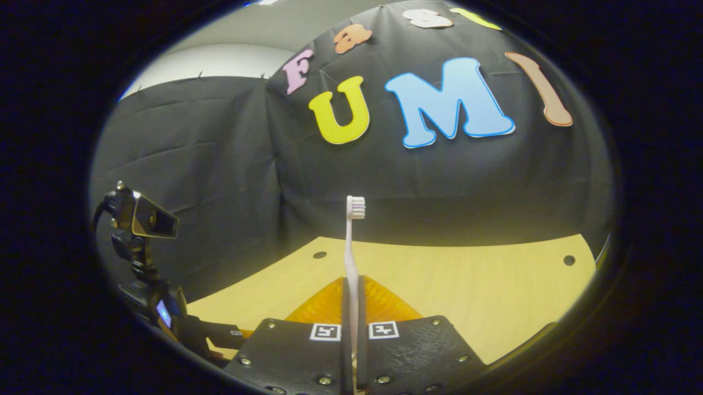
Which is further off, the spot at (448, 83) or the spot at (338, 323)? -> the spot at (448, 83)
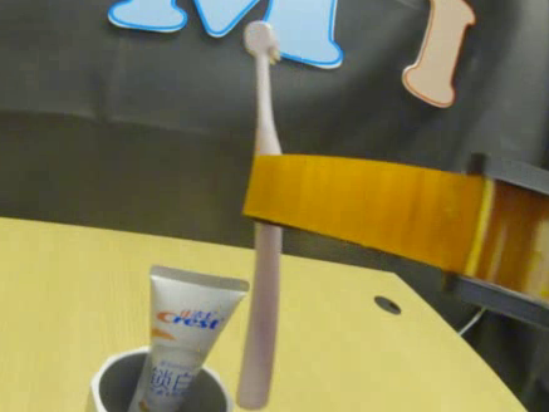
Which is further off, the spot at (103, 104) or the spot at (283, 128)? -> the spot at (283, 128)
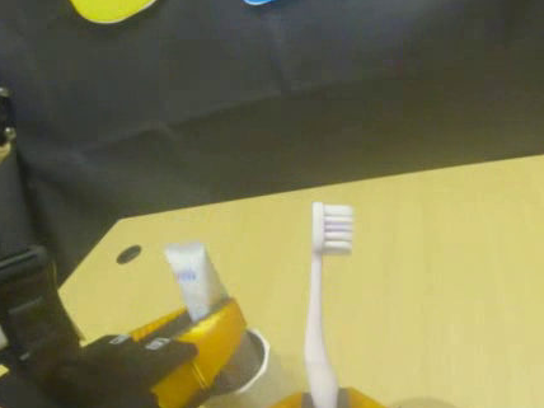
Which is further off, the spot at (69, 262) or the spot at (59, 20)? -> the spot at (69, 262)
